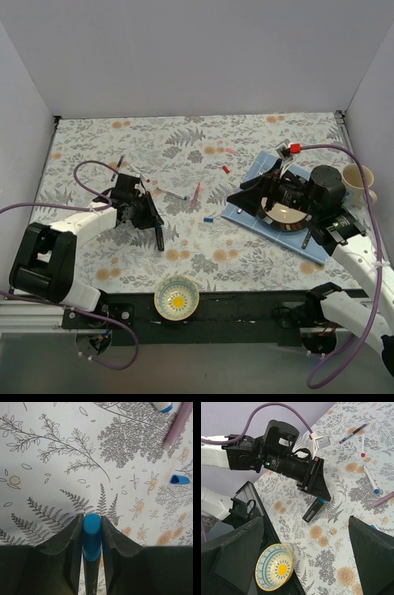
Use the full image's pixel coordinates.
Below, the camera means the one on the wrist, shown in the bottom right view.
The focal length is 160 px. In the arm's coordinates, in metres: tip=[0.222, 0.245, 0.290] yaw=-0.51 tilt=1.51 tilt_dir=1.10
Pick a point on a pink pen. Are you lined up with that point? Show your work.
Pink pen: pixel (390, 495)
Spot straight below the gripper: (371, 573)
Offset right in the picture ≈ 0.089 m
Offset up in the picture ≈ 0.172 m
Picture right, in the arm's axes = (cos(yaw), sin(yaw)) = (cos(-0.51), sin(-0.51)) = (0.873, -0.488)
Picture up, in the arm's axes = (-sin(yaw), cos(yaw)) = (0.488, 0.873)
Move = offset right * picture right + offset up * picture up = 0.089 * (0.873, -0.488) + 0.172 * (0.488, 0.873) = (0.162, 0.107) m
New position = tip + move = (0.222, 0.245) + (0.162, 0.107) = (0.384, 0.352) m
Length of the move = sqrt(0.162^2 + 0.107^2) = 0.194 m
Lined up (within 0.02 m)? 0.194 >= 0.02, so no
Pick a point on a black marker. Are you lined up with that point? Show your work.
Black marker: pixel (315, 509)
Spot straight below the gripper: (371, 573)
Offset right in the picture ≈ -0.110 m
Offset up in the picture ≈ 0.177 m
Picture right, in the arm's axes = (cos(yaw), sin(yaw)) = (cos(-0.51), sin(-0.51)) = (0.873, -0.488)
Picture up, in the arm's axes = (-sin(yaw), cos(yaw)) = (0.488, 0.873)
Move = offset right * picture right + offset up * picture up = -0.110 * (0.873, -0.488) + 0.177 * (0.488, 0.873) = (-0.010, 0.208) m
New position = tip + move = (0.222, 0.245) + (-0.010, 0.208) = (0.212, 0.453) m
Length of the move = sqrt((-0.010)^2 + 0.208^2) = 0.208 m
Lined up (within 0.02 m)? 0.208 >= 0.02, so no
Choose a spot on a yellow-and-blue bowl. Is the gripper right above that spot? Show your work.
Yellow-and-blue bowl: pixel (274, 567)
Spot straight below the gripper: (371, 573)
Offset right in the picture ≈ -0.270 m
Offset up in the picture ≈ 0.043 m
Picture right, in the arm's axes = (cos(yaw), sin(yaw)) = (cos(-0.51), sin(-0.51)) = (0.873, -0.488)
Picture up, in the arm's axes = (-sin(yaw), cos(yaw)) = (0.488, 0.873)
Move = offset right * picture right + offset up * picture up = -0.270 * (0.873, -0.488) + 0.043 * (0.488, 0.873) = (-0.215, 0.169) m
New position = tip + move = (0.222, 0.245) + (-0.215, 0.169) = (0.007, 0.414) m
Length of the move = sqrt((-0.215)^2 + 0.169^2) = 0.273 m
Lined up (within 0.02 m)? 0.273 >= 0.02, so no
